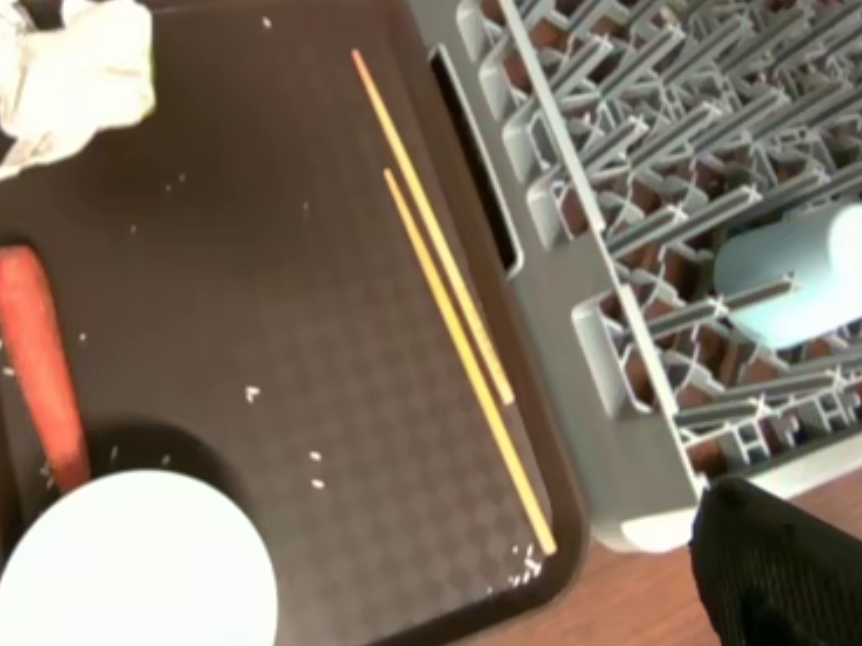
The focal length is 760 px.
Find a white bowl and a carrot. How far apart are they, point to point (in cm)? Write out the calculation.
White bowl: at (137, 581), depth ≈ 36.1 cm
Carrot: at (24, 303), depth ≈ 37.7 cm
Offset in the image plane ≈ 14.5 cm
Depth offset = 37.7 - 36.1 = 1.6 cm
Straight-line distance = √(offset in the image plane² + depth offset²) = √(14.5² + 1.6²) = 14.6 cm
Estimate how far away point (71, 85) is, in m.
0.404
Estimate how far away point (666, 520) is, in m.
0.390
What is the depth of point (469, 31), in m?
0.449
